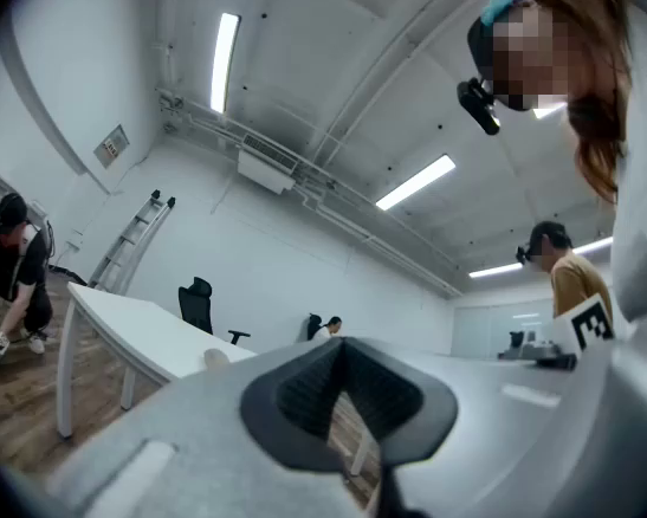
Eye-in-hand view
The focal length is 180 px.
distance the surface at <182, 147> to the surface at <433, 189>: 14 ft
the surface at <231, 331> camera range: 5 ft
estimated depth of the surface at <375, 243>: 10 ft
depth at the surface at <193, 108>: 6 ft
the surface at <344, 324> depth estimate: 10 ft
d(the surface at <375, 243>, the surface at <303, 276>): 5 ft
